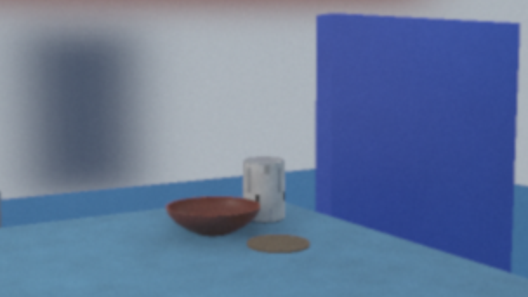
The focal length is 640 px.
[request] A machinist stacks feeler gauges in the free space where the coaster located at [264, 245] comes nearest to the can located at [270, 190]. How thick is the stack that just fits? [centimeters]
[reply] 8.6
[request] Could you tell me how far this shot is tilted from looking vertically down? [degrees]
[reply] 83
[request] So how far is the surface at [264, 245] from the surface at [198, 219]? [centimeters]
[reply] 11.0
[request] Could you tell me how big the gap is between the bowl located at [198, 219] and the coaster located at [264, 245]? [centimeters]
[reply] 2.5
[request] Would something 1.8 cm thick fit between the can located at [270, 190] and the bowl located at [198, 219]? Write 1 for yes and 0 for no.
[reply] 0
